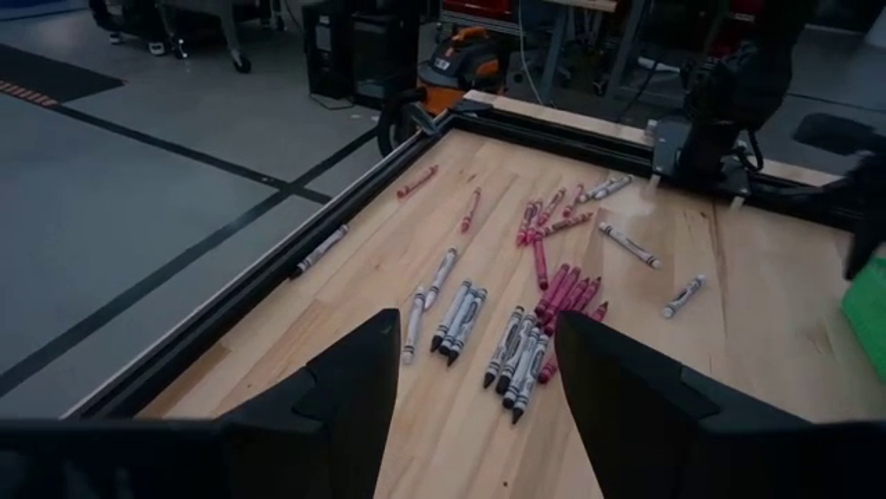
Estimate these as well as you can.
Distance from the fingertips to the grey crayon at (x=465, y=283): 31.1 cm.
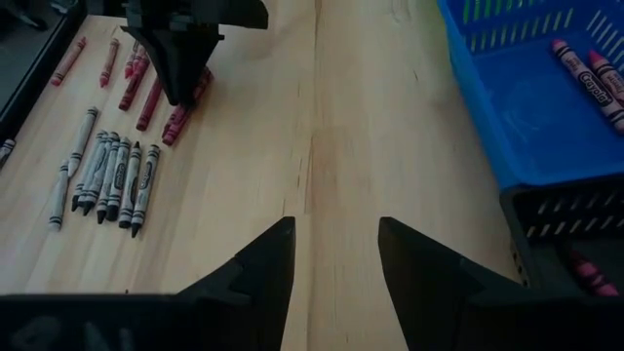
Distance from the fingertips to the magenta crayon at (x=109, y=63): 43.2 cm.
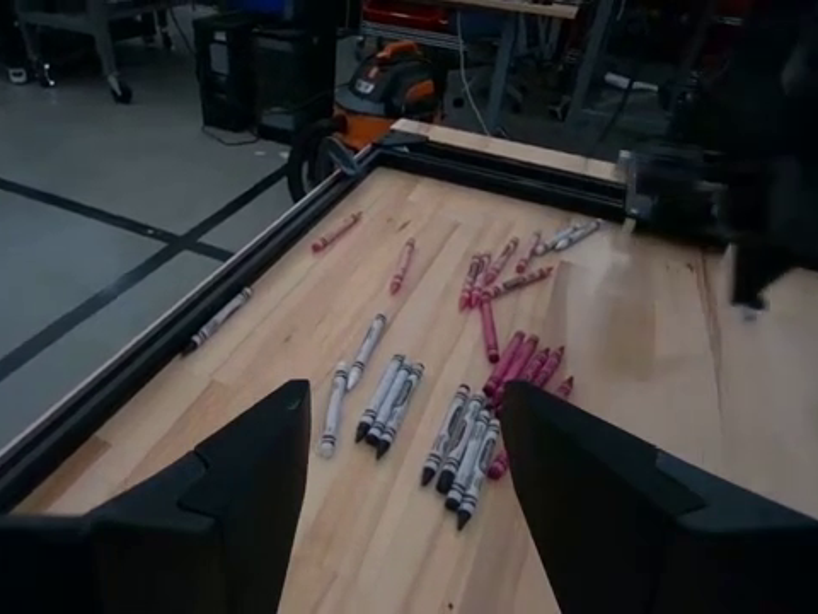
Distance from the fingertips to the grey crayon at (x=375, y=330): 33.6 cm.
